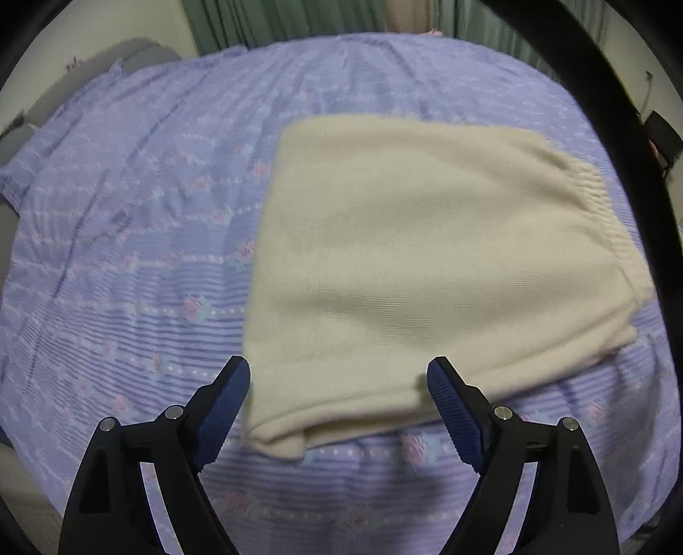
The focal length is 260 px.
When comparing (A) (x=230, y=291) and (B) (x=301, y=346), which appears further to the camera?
(A) (x=230, y=291)

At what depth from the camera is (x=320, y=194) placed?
0.530 feet

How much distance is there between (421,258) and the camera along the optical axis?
0.137 m

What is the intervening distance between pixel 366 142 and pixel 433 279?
119 mm

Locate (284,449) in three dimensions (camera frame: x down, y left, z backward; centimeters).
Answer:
(8.6, 2.9, -12.1)

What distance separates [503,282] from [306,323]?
11.1 cm

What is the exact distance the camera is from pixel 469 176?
0.506 feet

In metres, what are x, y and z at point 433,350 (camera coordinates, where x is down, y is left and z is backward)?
(0.032, -0.049, -0.127)

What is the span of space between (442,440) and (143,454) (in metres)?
0.149

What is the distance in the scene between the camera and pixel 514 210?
14.5cm

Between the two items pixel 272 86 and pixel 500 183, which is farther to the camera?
pixel 272 86

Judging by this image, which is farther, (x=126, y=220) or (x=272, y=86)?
(x=272, y=86)

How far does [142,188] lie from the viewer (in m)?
0.269

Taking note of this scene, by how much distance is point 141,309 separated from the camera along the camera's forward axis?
0.196 metres

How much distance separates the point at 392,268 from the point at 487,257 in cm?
5.7

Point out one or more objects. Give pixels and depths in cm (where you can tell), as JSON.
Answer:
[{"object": "lilac bedspread", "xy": [127, 255], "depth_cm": 22.6}, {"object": "black curved bar", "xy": [618, 127]}]

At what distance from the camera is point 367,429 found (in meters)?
0.131

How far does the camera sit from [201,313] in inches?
7.38
